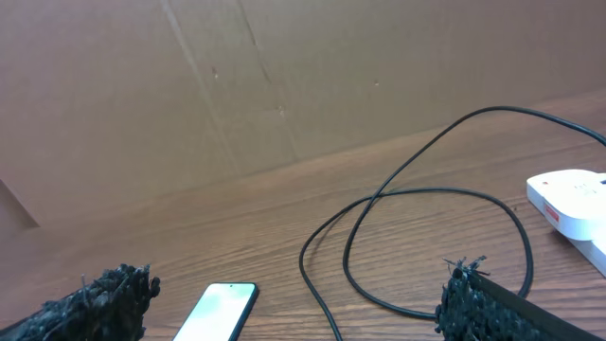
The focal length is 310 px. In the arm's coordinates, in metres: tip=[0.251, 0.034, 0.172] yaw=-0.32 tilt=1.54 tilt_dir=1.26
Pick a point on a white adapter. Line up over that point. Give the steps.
White adapter: pixel (564, 192)
Where the gripper would land: below the picture
Gap right in the picture ≈ 0.197 m
Gap up in the picture ≈ 0.160 m
Picture right, in the arm's axes = (cos(yaw), sin(yaw)) = (cos(-0.32), sin(-0.32)) = (0.949, -0.315)
Picture up, in the arm's axes = (-sin(yaw), cos(yaw)) = (0.315, 0.949)
Move = gap right · picture right + gap up · picture up = 0.197 · (0.949, -0.315) + 0.160 · (0.315, 0.949) = (0.237, 0.090) m
New position = tip + move = (0.251, 0.034) + (0.237, 0.090) = (0.488, 0.124) m
Length of the move = √(0.237² + 0.090²) = 0.254 m
Lined up before the move (within 0.02 m)? 0.254 ≥ 0.02, so no
